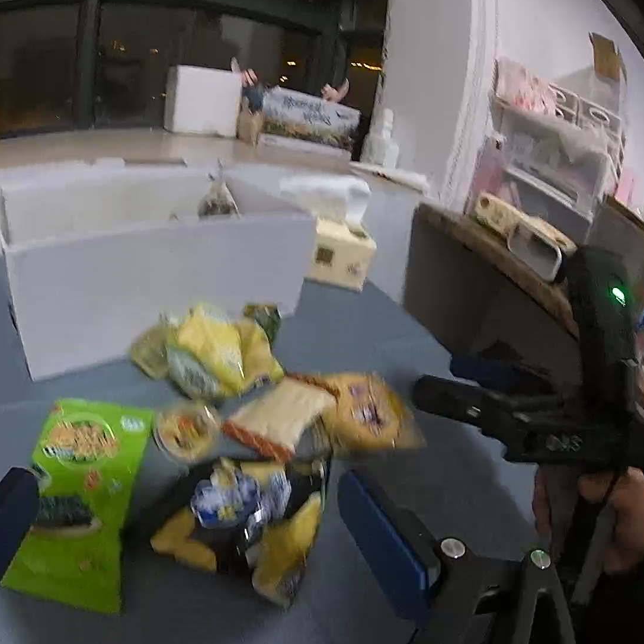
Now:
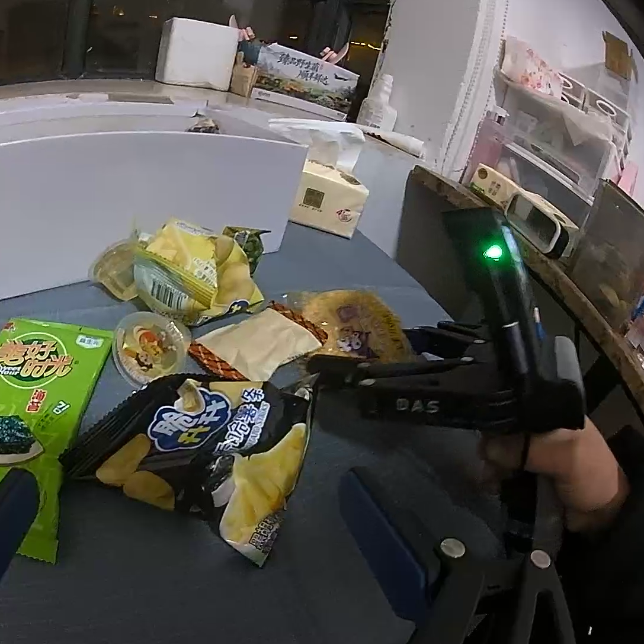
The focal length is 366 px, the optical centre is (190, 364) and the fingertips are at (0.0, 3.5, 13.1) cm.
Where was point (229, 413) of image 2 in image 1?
[258, 494]
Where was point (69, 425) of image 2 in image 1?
[123, 501]
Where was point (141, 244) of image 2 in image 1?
[172, 331]
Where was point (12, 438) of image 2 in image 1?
[74, 514]
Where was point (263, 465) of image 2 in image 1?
[286, 530]
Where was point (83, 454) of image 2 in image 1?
[138, 527]
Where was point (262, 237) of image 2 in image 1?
[280, 312]
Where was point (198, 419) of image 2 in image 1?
[233, 498]
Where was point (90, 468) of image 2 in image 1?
[144, 538]
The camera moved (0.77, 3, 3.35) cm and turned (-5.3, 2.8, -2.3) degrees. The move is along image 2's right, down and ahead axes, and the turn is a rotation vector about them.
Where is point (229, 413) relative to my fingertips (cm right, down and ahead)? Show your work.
Same point in image 1: (258, 494)
Lens distortion: too large to triangulate
Depth ≈ 14.7 cm
Right of the camera = (x − centre x) × depth ÷ focal length = (229 − 190) × 14.7 ÷ 366 = 1.6 cm
Down from the camera = (y − centre y) × depth ÷ focal length = (413 − 364) × 14.7 ÷ 366 = 2.0 cm
From the fingertips = (right, down, depth) − fingertips = (1.6, 2.0, 14.7) − (0.0, 3.5, 13.1) = (1.6, -1.5, 1.6) cm
Between the fingers? no
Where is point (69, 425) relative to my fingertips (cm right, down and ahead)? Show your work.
Same point in image 1: (123, 501)
Lens distortion: too large to triangulate
Depth ≈ 17.1 cm
Right of the camera ≈ -6.0 cm
Down from the camera ≈ 3.0 cm
From the fingertips = (right, down, depth) − fingertips = (-6.0, 3.0, 17.1) − (0.0, 3.5, 13.1) = (-6.0, -0.5, 4.0) cm
Between the fingers? no
